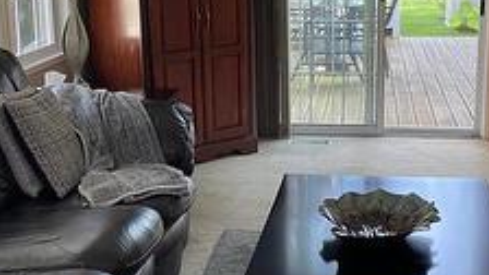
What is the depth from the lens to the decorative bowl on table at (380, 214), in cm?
235.4
